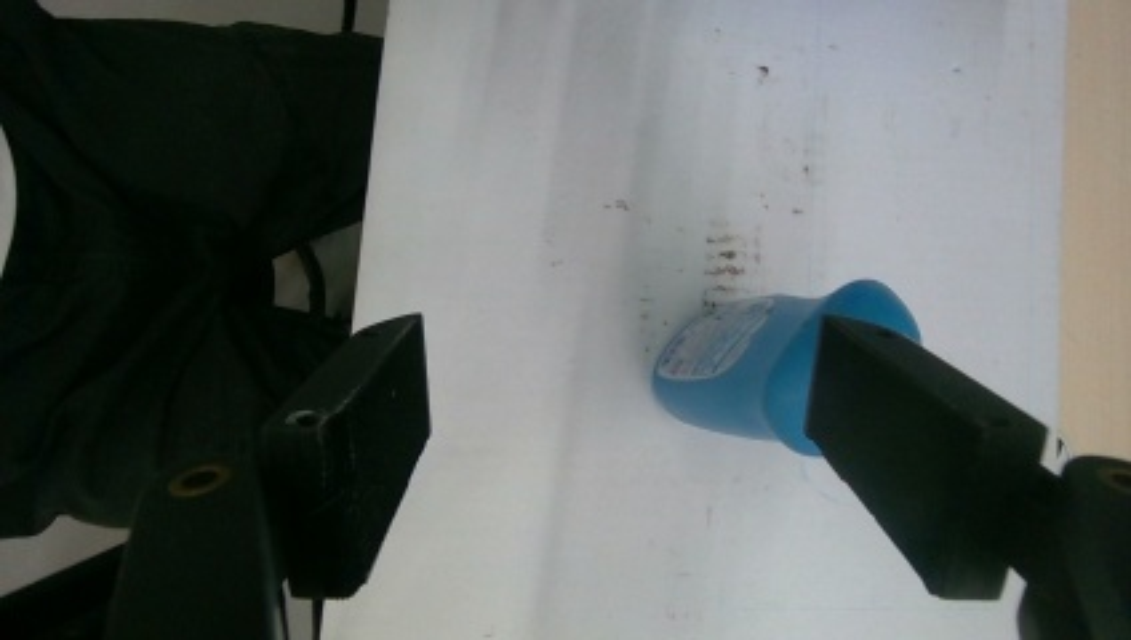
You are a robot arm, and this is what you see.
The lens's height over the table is 37.1 cm.
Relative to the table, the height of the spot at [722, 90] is 0.0 cm.
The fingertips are 26.1 cm off the table.
